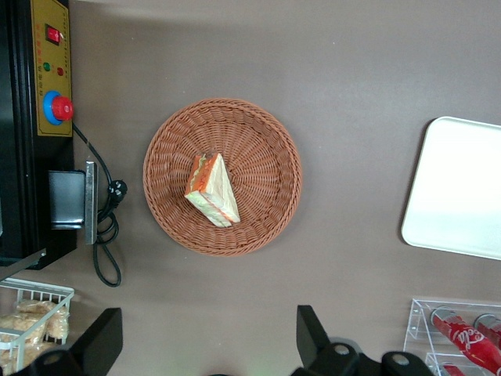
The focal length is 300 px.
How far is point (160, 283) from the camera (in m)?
0.647
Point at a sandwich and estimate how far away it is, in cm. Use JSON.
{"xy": [209, 192], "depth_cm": 48.7}
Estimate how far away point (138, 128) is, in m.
0.594
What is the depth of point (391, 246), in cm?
63.6
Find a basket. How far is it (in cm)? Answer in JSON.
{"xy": [256, 148], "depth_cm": 58.6}
